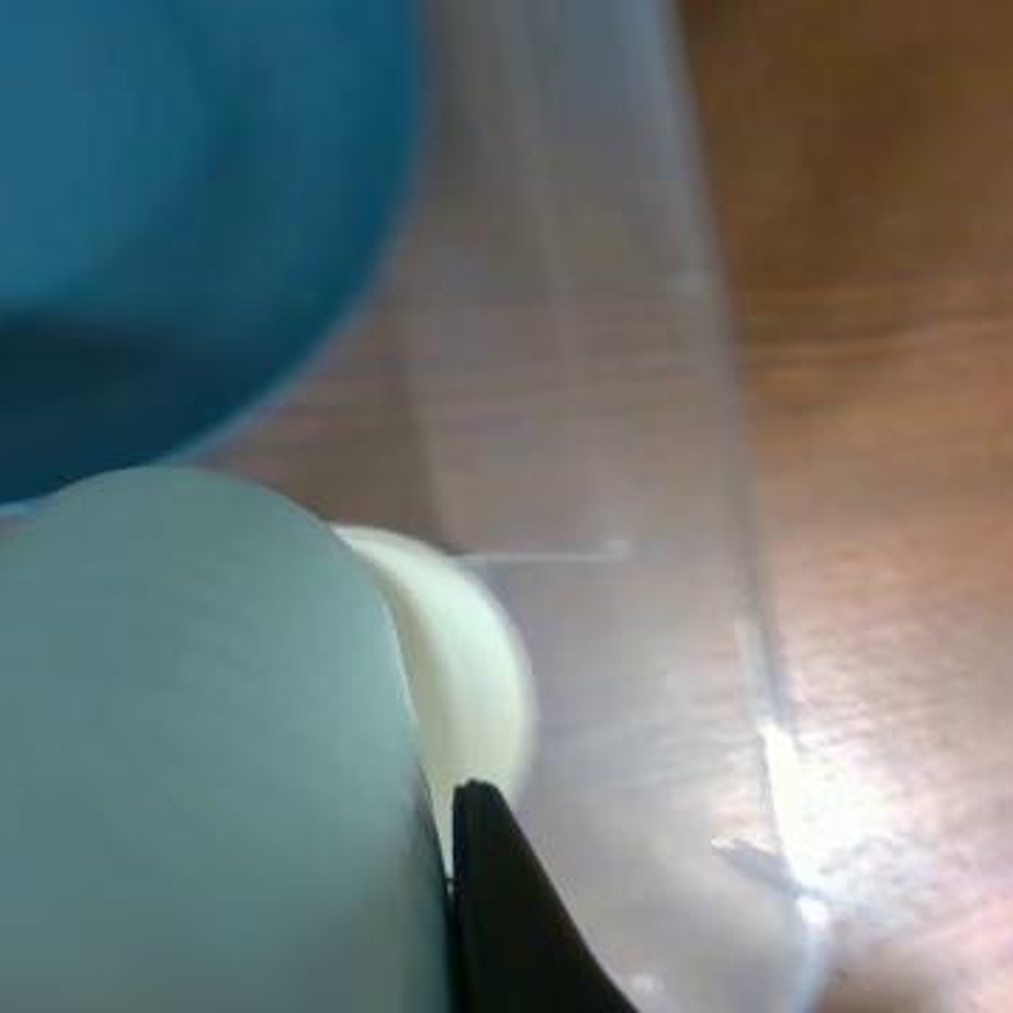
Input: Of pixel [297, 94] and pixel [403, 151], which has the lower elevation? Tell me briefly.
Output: It's pixel [297, 94].
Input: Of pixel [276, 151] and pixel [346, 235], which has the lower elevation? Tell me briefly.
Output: Pixel [276, 151] is lower.
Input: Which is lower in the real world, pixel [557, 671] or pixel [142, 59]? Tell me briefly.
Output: It's pixel [557, 671].
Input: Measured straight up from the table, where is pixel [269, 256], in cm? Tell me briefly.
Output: It's 5.0 cm up.
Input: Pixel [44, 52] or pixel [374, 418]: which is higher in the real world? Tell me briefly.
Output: It's pixel [44, 52].
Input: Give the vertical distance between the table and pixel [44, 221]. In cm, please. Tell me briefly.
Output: Its height is 2.7 cm.
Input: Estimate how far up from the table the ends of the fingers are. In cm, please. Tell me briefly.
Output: I'd estimate 19.7 cm.
